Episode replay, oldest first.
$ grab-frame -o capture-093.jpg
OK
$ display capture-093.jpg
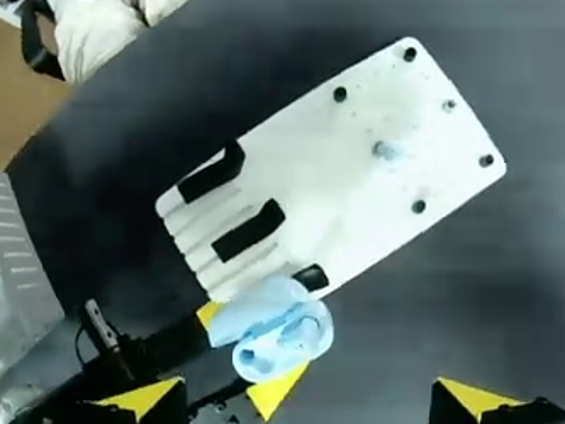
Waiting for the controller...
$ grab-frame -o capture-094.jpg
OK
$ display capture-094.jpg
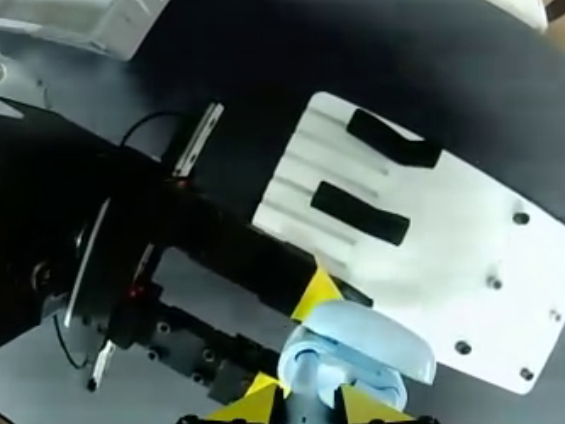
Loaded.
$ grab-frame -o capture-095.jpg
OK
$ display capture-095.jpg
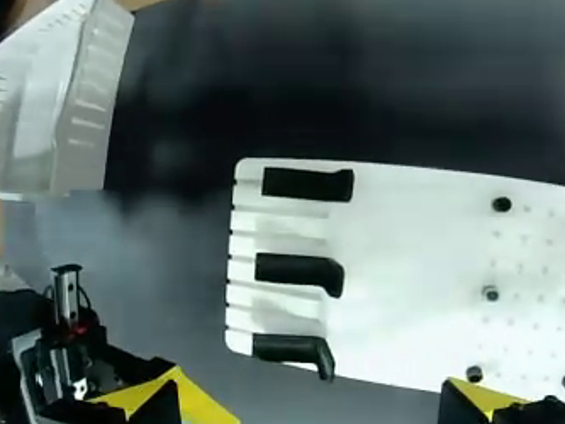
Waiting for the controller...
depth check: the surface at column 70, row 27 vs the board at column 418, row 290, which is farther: The surface at column 70, row 27.
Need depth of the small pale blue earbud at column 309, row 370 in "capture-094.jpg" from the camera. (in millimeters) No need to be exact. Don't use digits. One hundred fifteen millimetres.
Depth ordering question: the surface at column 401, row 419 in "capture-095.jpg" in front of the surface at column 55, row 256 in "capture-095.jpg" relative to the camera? Yes.
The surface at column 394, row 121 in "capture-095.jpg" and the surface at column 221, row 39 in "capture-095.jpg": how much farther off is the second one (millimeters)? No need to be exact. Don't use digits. Sixty-two millimetres.
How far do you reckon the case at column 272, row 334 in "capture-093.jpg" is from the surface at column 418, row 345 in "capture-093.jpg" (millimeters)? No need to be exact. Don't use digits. Two hundred five millimetres.
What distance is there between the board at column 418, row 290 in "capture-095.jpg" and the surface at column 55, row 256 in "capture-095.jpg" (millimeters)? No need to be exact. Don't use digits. Four hundred twenty-nine millimetres.
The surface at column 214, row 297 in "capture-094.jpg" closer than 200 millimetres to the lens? No.
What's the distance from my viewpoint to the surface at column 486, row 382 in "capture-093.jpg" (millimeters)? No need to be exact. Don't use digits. Two hundred eighty-two millimetres.
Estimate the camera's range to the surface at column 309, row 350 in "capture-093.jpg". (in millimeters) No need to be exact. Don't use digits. One hundred forty-eight millimetres.
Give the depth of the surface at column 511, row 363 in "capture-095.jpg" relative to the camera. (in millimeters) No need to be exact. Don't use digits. One hundred ninety-eight millimetres.
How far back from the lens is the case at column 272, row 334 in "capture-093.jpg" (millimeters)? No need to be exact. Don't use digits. One hundred fifty millimetres.
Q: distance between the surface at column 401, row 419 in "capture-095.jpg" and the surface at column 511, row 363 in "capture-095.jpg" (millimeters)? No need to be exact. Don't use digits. Ninety-seven millimetres.
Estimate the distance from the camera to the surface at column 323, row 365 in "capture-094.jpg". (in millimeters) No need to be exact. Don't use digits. One hundred sixteen millimetres.
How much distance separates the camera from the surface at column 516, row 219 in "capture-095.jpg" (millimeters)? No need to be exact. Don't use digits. Two hundred four millimetres.
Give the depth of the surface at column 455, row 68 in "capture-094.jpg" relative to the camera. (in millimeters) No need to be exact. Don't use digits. Two hundred seventy-four millimetres.
